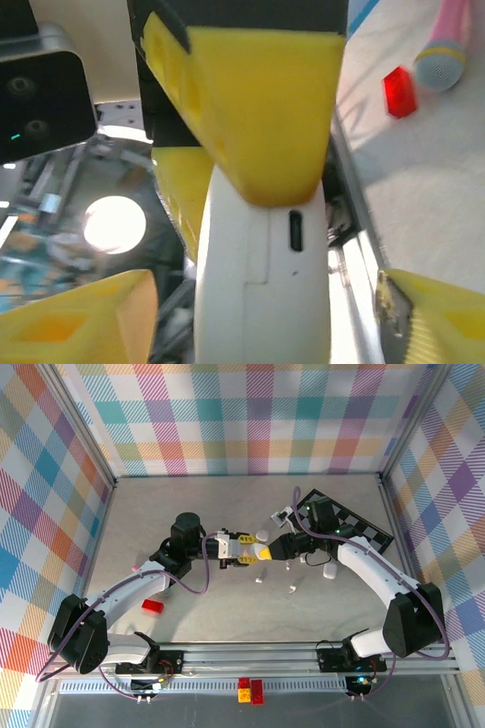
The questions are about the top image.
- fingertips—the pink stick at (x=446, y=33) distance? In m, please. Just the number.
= 0.406
